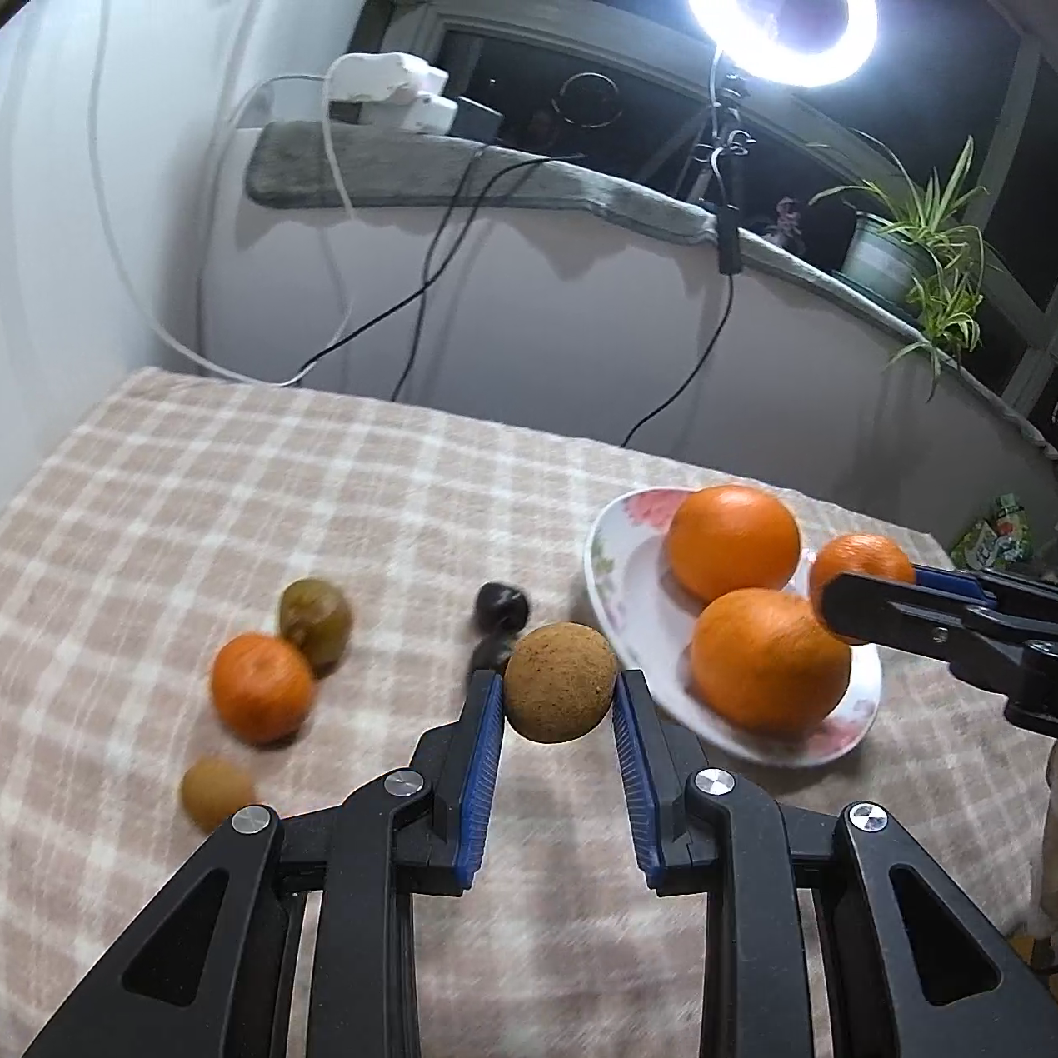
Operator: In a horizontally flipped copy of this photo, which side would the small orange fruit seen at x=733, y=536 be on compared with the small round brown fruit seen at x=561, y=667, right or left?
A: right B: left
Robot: B: left
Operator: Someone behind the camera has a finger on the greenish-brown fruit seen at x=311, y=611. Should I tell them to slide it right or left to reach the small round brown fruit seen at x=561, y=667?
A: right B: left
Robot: A: right
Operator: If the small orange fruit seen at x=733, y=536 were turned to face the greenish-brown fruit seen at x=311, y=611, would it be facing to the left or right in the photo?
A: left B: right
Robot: A: left
